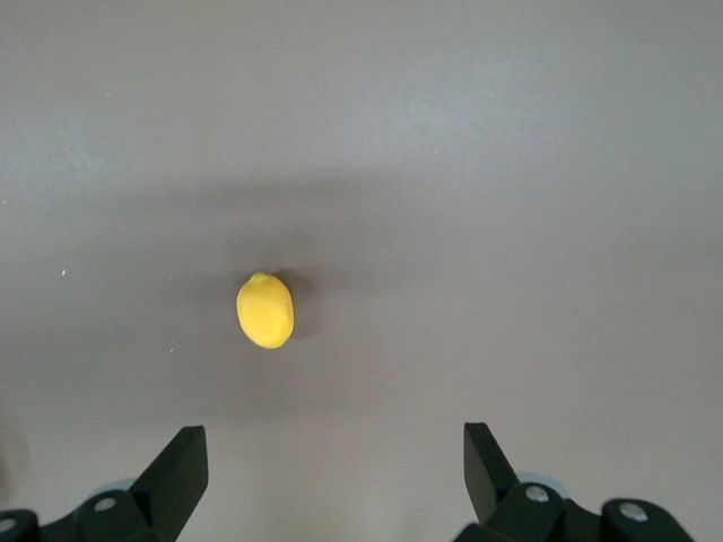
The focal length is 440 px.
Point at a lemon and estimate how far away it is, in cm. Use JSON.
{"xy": [264, 309], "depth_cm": 48.4}
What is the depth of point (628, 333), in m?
0.55
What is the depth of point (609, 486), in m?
0.61
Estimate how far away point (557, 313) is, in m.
0.54
